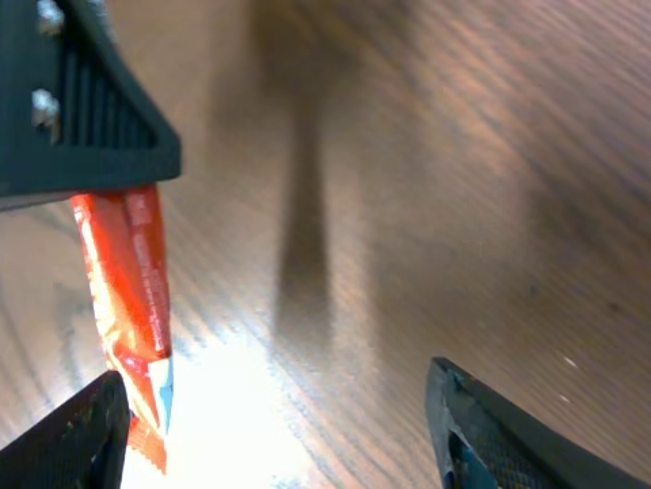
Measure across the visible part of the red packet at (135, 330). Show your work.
True span ≈ 1.9 cm
Endpoints: (102, 337), (168, 324)
Apparent span = sqrt((168 - 102)^2 + (337 - 324)^2) = 67 px
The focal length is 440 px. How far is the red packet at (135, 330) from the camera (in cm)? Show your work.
Depth = focal length * true span / apparent span = 440 * 1.9 / 67 = 12.5 cm
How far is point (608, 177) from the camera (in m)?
0.228
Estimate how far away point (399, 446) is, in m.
0.218
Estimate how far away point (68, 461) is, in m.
0.069
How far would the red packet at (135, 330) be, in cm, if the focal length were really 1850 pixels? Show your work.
Depth = focal length * true span / apparent span = 1850 * 1.9 / 67 = 52.5 cm
